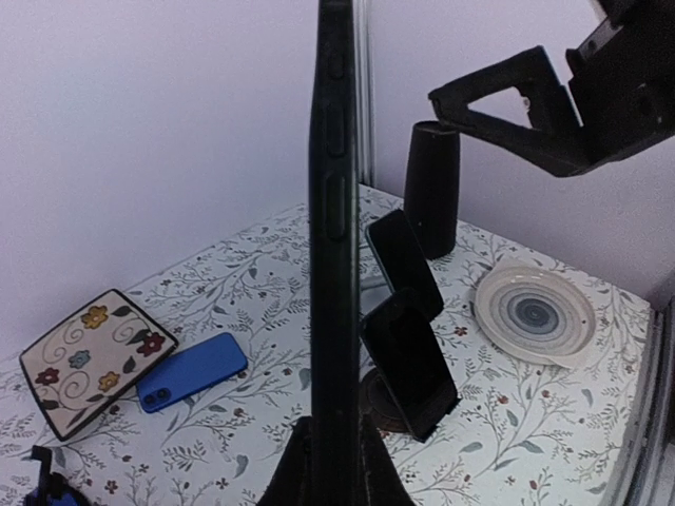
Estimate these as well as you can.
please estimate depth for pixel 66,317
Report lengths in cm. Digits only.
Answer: 46.5
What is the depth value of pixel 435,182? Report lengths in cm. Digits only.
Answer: 51.2
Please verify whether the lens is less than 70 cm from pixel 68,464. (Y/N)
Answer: Y
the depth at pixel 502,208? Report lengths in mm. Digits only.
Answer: 653
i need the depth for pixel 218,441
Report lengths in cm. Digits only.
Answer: 33.3
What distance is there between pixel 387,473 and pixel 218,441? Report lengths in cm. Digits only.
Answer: 34.0
